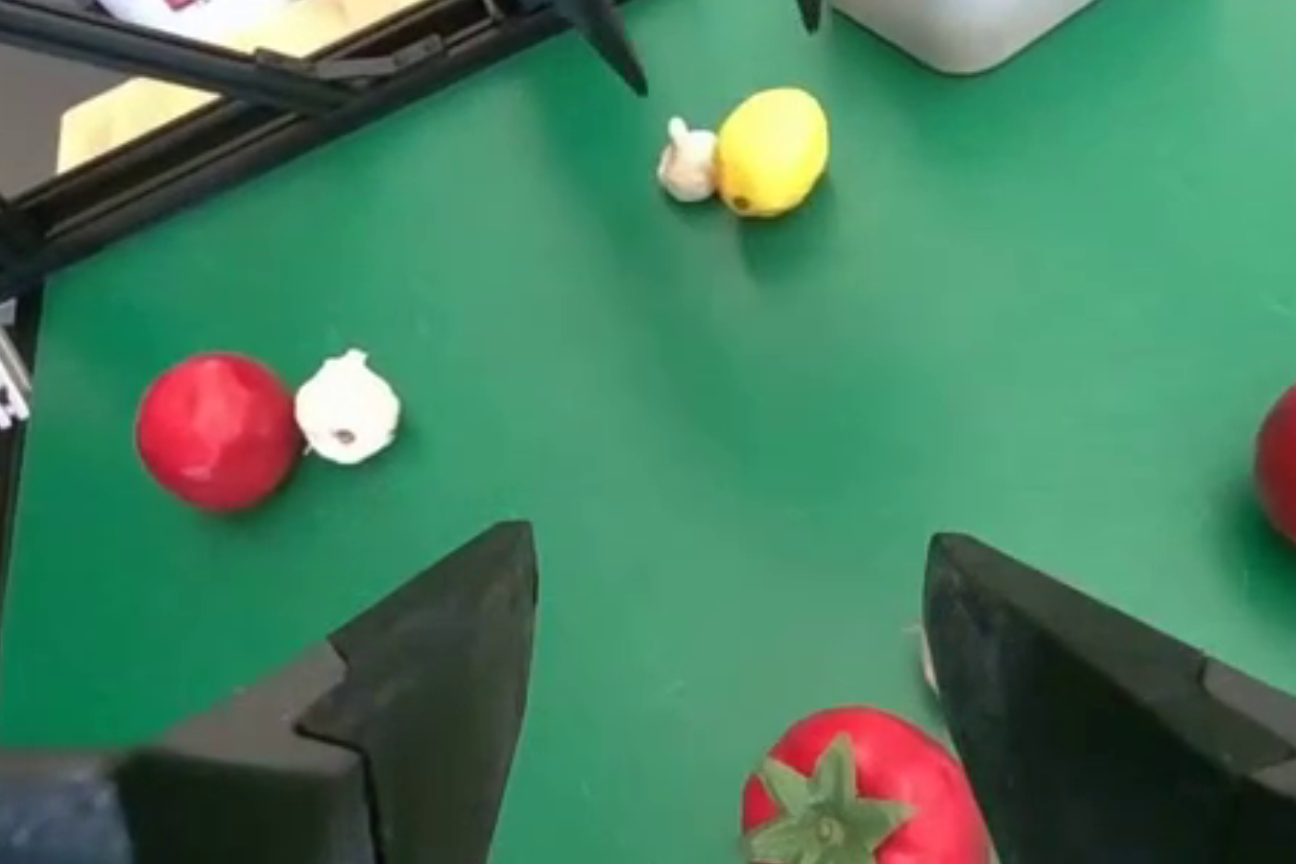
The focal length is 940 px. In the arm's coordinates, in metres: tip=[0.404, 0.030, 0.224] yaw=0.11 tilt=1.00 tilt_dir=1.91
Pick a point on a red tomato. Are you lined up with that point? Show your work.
Red tomato: at (859, 802)
Going straight down, the gripper lands at: (902, 818)
Error right in the image ≈ -0.011 m
Error up in the image ≈ 0.004 m
Image right, in the arm's axes = (cos(yaw), sin(yaw)) = (cos(0.11), sin(0.11)) = (0.994, 0.110)
Image up, in the arm's axes = (-sin(yaw), cos(yaw)) = (-0.110, 0.994)
Move = error right × image right + error up × image up = -0.011 × (0.994, 0.110) + 0.004 × (-0.110, 0.994) = (-0.011, 0.003) m
New position = tip + move = (0.404, 0.030) + (-0.011, 0.003) = (0.393, 0.033) m
Distance to move = √((-0.011)² + 0.003²) = 0.011 m
Lined up (within 0.02 m)? 0.011 < 0.02, so yes
